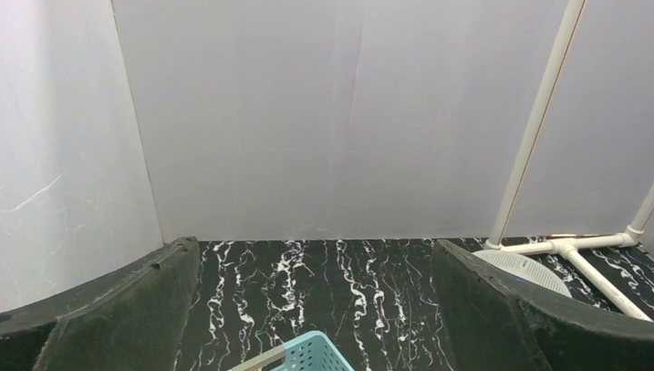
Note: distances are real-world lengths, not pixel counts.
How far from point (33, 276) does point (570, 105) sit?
3.181ft

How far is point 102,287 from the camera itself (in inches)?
3.64

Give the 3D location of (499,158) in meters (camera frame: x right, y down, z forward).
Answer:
(0.379, -0.058, 0.876)

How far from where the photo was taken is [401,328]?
0.71 metres

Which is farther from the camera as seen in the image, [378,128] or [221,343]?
[378,128]

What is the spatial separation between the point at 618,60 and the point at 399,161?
467mm

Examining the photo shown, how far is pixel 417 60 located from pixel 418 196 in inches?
11.91

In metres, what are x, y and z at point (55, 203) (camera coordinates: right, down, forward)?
(-0.346, 0.023, 0.490)

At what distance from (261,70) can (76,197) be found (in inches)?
14.89

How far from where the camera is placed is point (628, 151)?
2.958 ft

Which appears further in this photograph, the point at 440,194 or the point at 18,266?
the point at 440,194

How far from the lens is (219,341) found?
2.186 ft

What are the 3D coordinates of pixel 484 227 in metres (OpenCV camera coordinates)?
(0.385, 0.102, 0.965)

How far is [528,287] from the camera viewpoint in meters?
0.10

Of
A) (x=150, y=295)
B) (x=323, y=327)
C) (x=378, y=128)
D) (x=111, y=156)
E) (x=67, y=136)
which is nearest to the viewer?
(x=150, y=295)

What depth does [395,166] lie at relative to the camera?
0.86 metres

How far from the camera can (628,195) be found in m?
0.96

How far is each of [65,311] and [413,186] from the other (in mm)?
848

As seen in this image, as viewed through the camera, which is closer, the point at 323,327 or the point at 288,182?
the point at 323,327

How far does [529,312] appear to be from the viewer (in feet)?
0.27

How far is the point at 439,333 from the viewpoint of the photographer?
0.70 metres

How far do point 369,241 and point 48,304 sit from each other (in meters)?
0.87

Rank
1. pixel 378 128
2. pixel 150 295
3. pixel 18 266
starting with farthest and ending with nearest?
pixel 378 128
pixel 18 266
pixel 150 295
